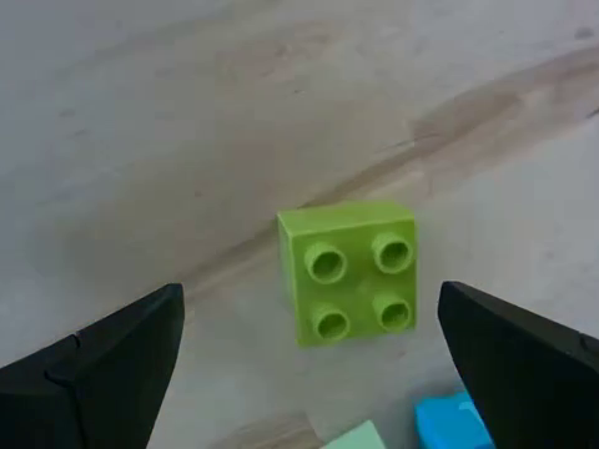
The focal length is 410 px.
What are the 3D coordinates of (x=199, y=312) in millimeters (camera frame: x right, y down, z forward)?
(-29, 25, 115)

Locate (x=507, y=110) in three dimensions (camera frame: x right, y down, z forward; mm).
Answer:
(58, -32, 115)

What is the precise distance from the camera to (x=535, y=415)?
75mm

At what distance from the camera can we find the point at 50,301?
10.5 centimetres

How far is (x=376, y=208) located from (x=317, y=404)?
6.9cm

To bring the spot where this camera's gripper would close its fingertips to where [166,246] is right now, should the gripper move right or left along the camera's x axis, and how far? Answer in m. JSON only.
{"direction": "left", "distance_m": 0.040}

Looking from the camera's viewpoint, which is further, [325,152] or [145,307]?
[325,152]

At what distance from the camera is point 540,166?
0.123 metres

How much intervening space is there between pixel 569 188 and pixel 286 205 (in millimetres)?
88

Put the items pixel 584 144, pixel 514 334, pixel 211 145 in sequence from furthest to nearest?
1. pixel 584 144
2. pixel 211 145
3. pixel 514 334

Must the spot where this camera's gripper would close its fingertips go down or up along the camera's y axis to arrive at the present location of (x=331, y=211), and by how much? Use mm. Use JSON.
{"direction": "up", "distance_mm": 24}

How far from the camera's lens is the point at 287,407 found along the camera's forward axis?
13.1cm

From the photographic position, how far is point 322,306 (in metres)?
0.099

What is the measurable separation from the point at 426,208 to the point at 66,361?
0.097 meters

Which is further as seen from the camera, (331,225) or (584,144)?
(584,144)

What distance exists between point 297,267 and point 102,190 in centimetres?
5.3

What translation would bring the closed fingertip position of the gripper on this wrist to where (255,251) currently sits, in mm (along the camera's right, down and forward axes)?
(-17, -13, 3)

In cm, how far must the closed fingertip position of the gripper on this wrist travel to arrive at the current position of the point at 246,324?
2.4

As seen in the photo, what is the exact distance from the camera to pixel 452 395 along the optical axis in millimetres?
138

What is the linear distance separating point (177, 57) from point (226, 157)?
0.026 meters

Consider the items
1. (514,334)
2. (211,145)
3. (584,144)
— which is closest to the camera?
(514,334)

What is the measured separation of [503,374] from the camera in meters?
0.084

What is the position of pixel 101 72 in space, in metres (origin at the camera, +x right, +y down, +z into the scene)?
(-0.046, -0.036, 0.092)

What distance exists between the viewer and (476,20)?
0.349 feet

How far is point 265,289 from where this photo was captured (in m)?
0.117
